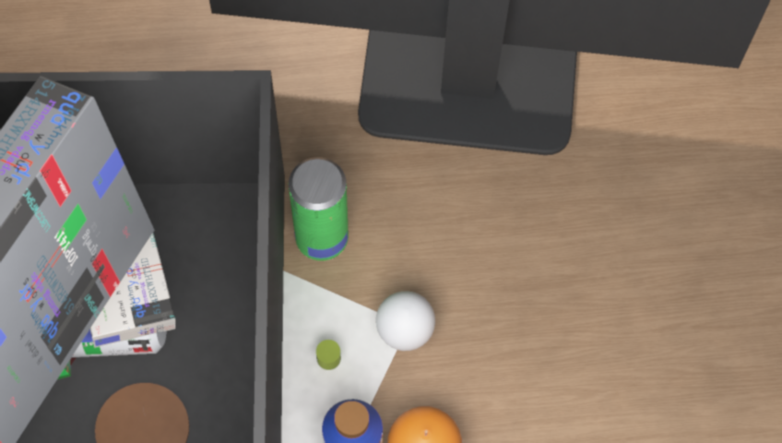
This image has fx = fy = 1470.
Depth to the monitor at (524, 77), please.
The image puts the monitor at (524, 77) at a depth of 152 cm.
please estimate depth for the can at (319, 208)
The range from the camera to the can at (319, 208) is 133 cm.
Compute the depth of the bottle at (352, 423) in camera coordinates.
The bottle at (352, 423) has a depth from the camera of 127 cm.
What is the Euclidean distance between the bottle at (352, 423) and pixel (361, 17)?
The segment joining the bottle at (352, 423) and pixel (361, 17) has a length of 41 cm.
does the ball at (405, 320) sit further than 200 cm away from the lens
no
